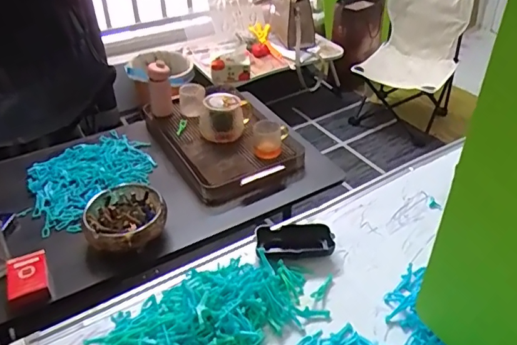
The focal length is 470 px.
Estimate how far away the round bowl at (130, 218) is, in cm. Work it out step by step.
Endpoints: (81, 218), (167, 218)
True span ~ 15.5 cm
Apparent span = 167 - 81 = 86 px
Distance = focal length * true span / apparent span = 470 * 15.5 / 86 = 84.7 cm
